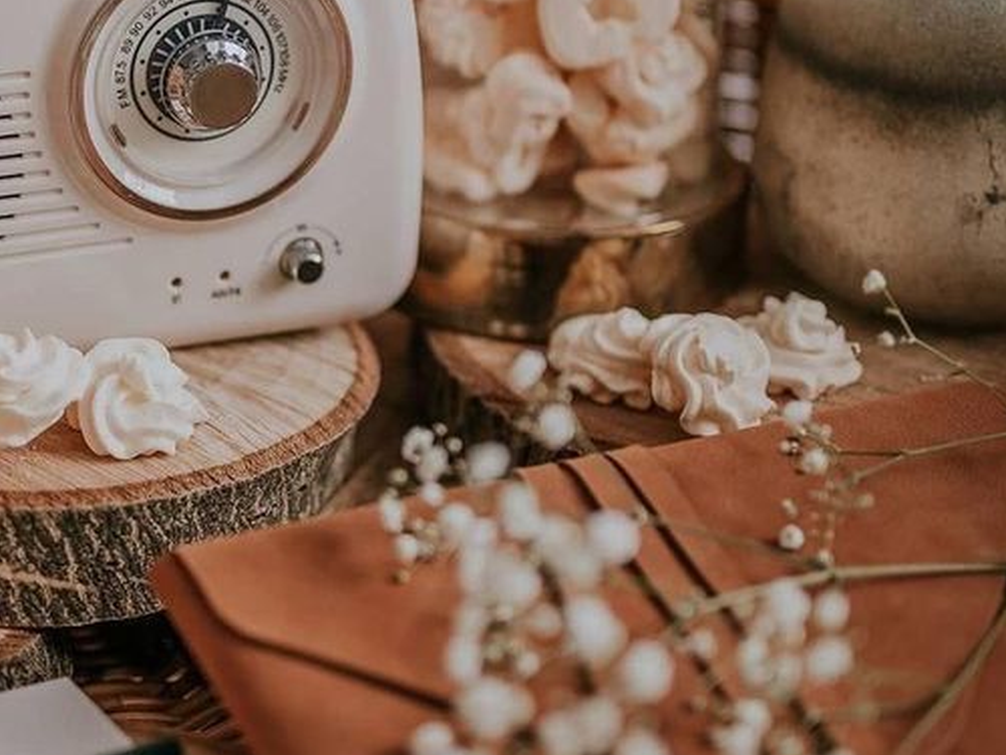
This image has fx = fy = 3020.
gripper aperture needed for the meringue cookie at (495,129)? 3.6 cm
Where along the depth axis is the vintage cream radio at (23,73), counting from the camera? 85.1 cm
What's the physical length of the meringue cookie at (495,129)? 5.1 cm
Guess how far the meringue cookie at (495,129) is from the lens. 92.6 cm
